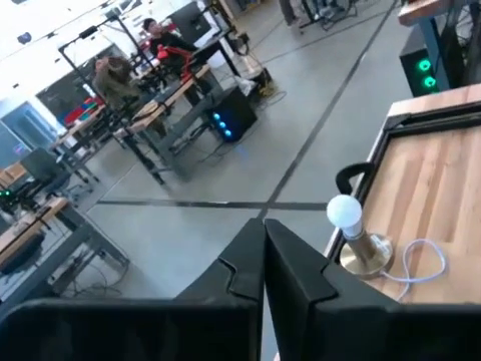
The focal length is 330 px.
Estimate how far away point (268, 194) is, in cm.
267.4
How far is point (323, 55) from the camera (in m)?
4.587
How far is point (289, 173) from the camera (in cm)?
274.7
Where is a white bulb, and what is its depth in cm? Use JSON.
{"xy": [343, 209], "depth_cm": 54.8}
